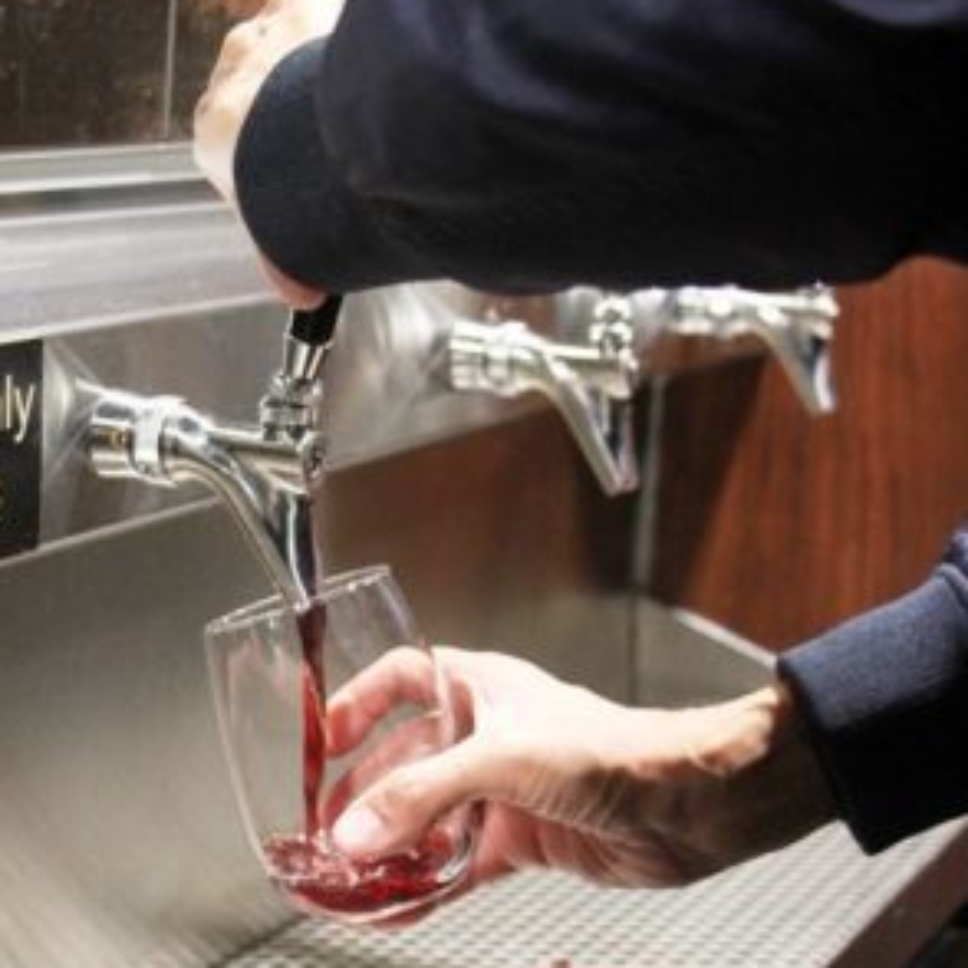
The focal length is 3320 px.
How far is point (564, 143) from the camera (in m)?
0.957
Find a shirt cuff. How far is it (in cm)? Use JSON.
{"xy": [307, 189], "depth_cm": 105.4}
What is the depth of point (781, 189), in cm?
96.0
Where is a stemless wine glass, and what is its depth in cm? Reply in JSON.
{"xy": [334, 739], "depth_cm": 118.7}
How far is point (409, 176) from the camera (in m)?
0.991
